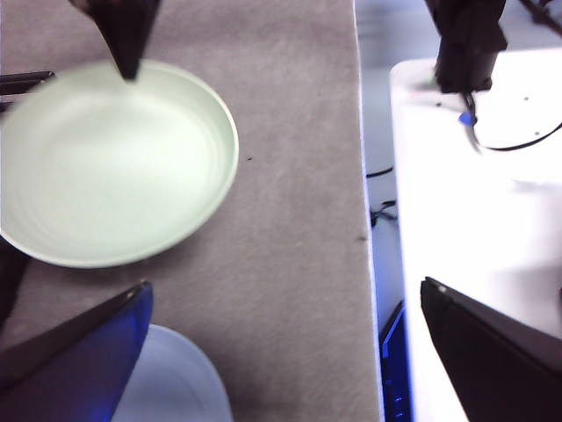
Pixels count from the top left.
range to point (113, 230) - 344 mm
point-to-point distance point (20, 321)–point (414, 186) - 416 mm
point (82, 55) camera range - 604 mm
camera-to-point (414, 186) distance - 404 mm
point (20, 321) range from camera - 397 mm
point (252, 190) camera depth - 429 mm
